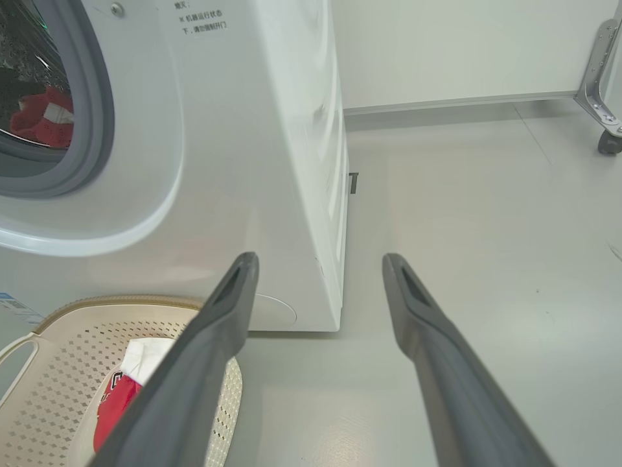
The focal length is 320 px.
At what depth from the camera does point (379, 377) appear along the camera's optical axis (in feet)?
1.370

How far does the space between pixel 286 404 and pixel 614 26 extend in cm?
94.5

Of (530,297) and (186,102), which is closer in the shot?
(186,102)

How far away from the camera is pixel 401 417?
375 millimetres

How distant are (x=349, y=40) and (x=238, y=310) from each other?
78.4 cm

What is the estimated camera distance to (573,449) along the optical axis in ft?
1.042

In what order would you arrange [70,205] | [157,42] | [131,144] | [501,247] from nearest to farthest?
[157,42]
[131,144]
[70,205]
[501,247]

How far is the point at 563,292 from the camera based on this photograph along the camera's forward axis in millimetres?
460

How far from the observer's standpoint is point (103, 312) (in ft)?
1.384

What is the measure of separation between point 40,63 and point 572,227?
94.7 centimetres

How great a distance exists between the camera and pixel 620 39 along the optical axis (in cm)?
65.1

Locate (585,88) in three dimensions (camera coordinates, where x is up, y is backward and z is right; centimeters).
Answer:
(33.0, -72.2, 62.3)

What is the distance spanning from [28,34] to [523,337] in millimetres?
909

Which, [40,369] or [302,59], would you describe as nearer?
[302,59]

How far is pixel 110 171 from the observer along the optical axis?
302 mm

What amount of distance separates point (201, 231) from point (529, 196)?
620 mm

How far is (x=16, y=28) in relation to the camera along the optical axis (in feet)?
1.682

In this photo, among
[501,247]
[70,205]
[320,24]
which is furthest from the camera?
[501,247]

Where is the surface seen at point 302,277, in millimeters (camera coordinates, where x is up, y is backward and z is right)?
(-50, -363, -11)

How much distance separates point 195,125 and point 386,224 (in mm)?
465

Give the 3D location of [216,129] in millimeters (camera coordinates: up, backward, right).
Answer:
(79, -244, -72)

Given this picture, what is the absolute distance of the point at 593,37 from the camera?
0.657 meters

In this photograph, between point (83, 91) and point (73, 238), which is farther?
point (73, 238)
